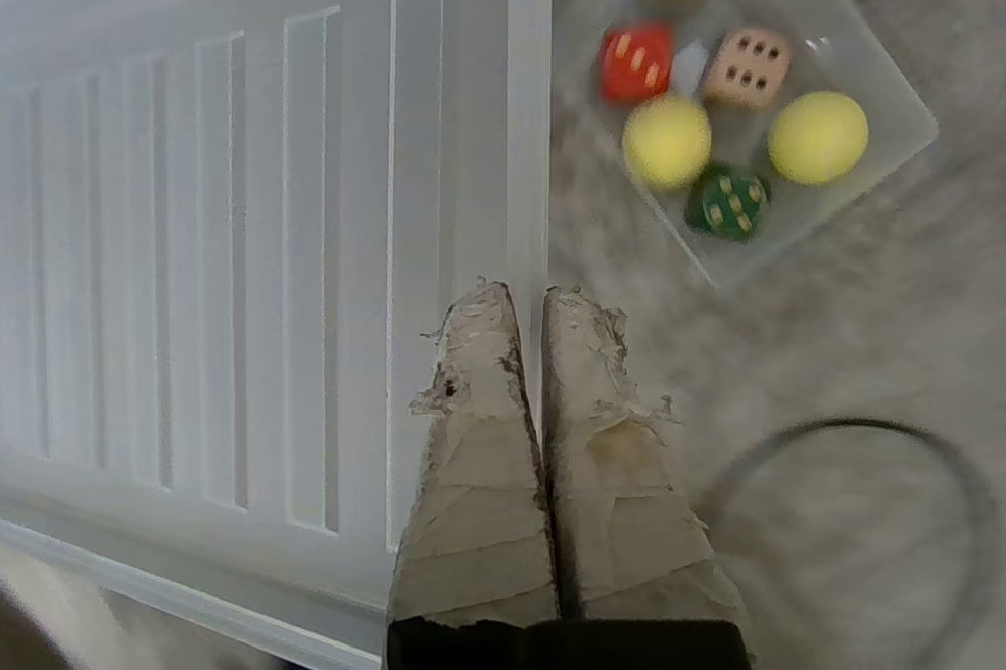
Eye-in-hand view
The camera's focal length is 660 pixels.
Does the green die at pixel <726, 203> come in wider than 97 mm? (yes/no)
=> No
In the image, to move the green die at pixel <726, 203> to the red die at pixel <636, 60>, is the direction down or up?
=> up
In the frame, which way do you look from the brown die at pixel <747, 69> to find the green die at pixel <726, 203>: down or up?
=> down
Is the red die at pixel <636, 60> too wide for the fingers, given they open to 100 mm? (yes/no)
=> No
